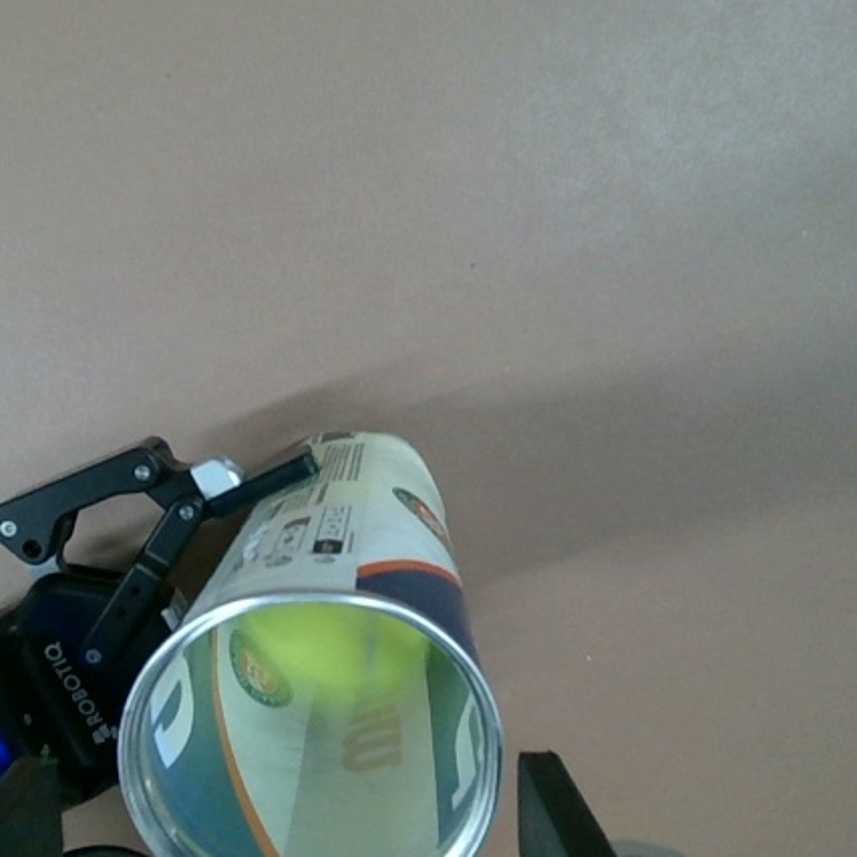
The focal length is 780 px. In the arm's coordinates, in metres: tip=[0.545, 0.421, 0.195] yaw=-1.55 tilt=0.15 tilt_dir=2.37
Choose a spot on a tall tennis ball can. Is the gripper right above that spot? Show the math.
Tall tennis ball can: pixel (310, 741)
Going straight down, the gripper lands at: (329, 626)
Error right in the image ≈ -0.004 m
Error up in the image ≈ -0.027 m
Image right, in the arm's axes = (cos(yaw), sin(yaw)) = (cos(-1.55), sin(-1.55)) = (0.021, -1.000)
Image up, in the arm's axes = (-sin(yaw), cos(yaw)) = (1.000, 0.021)
Move = error right × image right + error up × image up = -0.004 × (0.021, -1.000) + (-0.027) × (1.000, 0.021) = (-0.027, 0.003) m
Goal = tip + move = (0.545, 0.421) + (-0.027, 0.003) = (0.518, 0.424) m
Length of the move = √((-0.027)² + 0.003²) = 0.027 m
Lined up (within 0.02 m)? 0.027 ≥ 0.02, so no
